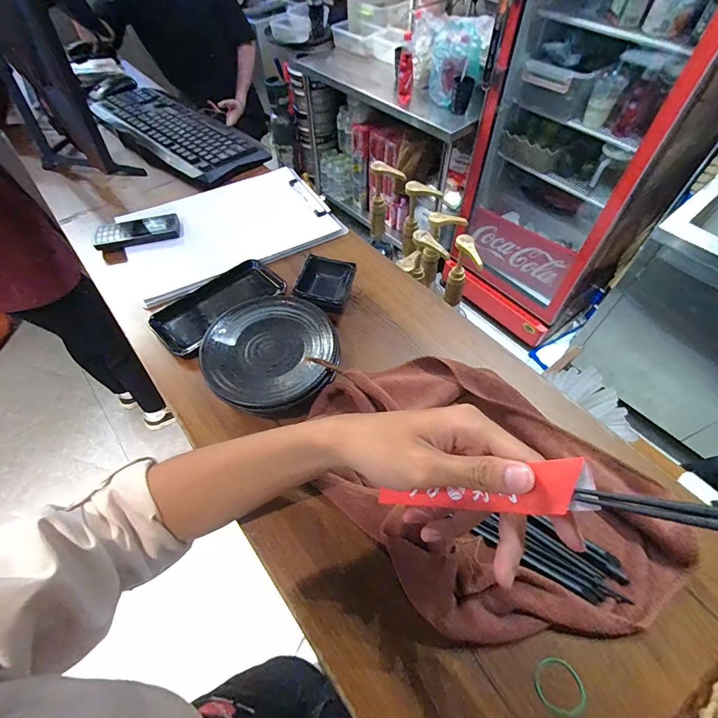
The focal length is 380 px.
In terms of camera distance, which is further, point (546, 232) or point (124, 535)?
point (546, 232)

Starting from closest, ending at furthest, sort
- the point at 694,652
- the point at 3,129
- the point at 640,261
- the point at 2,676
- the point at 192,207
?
the point at 2,676
the point at 694,652
the point at 192,207
the point at 3,129
the point at 640,261

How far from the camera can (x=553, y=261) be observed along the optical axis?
1.600 m

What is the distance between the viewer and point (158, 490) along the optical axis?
31.4cm

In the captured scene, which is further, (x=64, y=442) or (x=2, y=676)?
(x=64, y=442)

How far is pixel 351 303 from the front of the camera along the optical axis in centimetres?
49.5

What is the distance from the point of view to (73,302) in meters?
1.121

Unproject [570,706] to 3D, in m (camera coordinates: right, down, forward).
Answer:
(0.153, 0.251, 0.274)

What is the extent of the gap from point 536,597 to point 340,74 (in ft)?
7.672

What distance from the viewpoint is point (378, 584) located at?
0.319 metres

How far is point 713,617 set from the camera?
1.012 ft

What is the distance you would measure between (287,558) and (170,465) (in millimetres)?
130

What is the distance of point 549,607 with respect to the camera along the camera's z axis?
11.63 inches

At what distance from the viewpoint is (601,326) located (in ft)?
4.710

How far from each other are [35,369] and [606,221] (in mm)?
2522

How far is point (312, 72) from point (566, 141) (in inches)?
51.11

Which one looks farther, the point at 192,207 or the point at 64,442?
the point at 64,442

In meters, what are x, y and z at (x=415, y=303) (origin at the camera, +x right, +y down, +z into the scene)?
(0.075, -0.074, 0.502)

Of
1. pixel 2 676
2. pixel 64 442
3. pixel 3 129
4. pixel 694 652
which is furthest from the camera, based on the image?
pixel 64 442

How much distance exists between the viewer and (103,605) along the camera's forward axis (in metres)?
0.283

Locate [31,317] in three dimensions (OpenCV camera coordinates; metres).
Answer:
(-1.009, -0.126, 1.163)

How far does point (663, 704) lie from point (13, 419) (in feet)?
7.428

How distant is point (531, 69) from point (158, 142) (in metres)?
1.190
